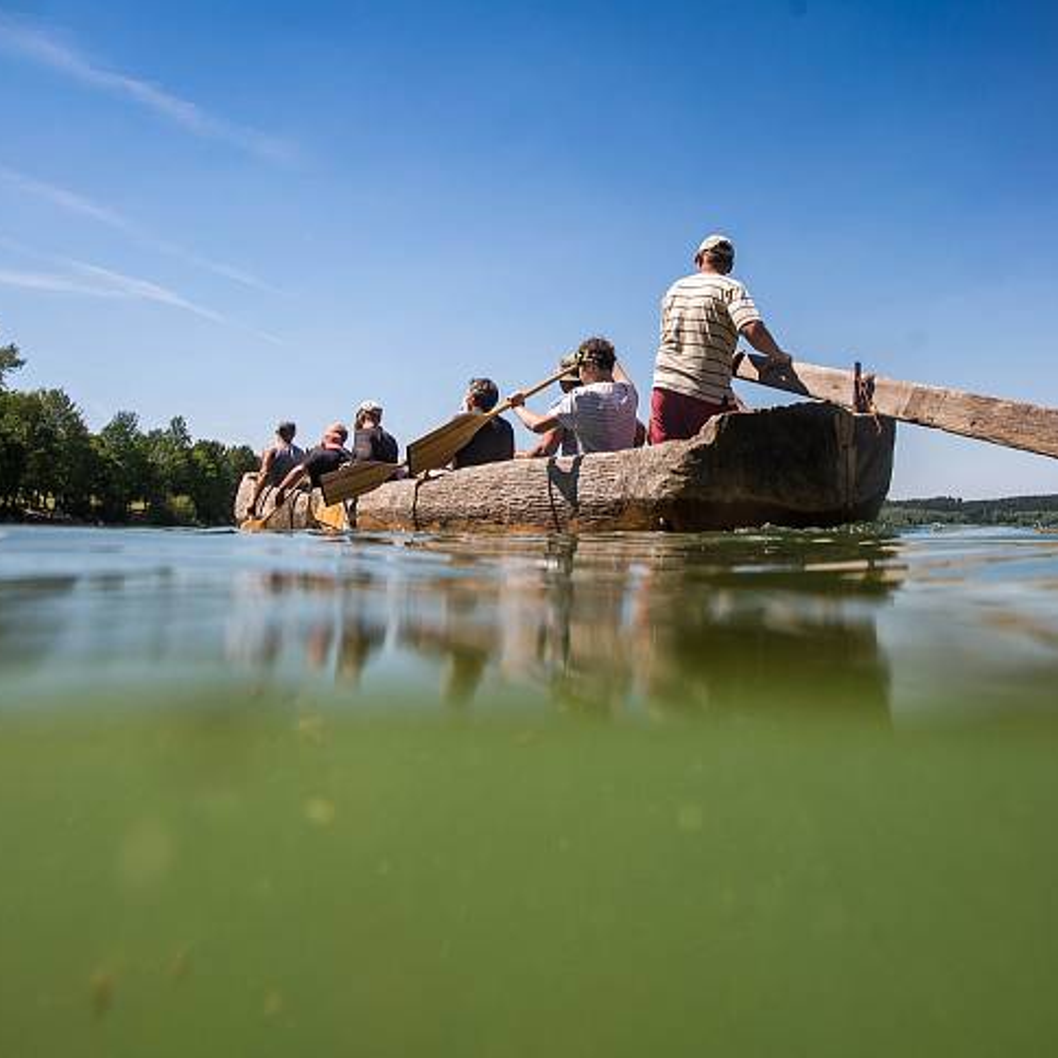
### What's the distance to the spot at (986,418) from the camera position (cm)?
426 centimeters

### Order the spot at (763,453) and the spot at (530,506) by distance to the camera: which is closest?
the spot at (763,453)

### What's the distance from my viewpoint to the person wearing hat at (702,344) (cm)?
492 centimeters

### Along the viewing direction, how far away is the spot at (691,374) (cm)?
497 centimeters

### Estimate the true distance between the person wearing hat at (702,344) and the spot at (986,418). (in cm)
128 centimeters

